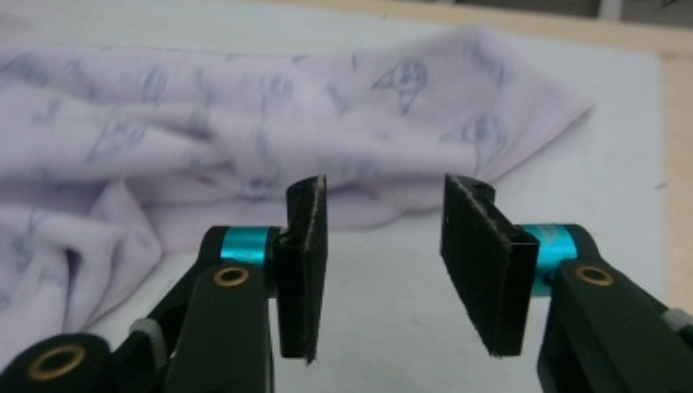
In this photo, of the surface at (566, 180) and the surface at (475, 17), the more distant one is the surface at (475, 17).
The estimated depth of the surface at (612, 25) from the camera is 33.3 cm.
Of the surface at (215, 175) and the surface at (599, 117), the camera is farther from the surface at (599, 117).
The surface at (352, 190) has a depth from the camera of 20.2 cm.
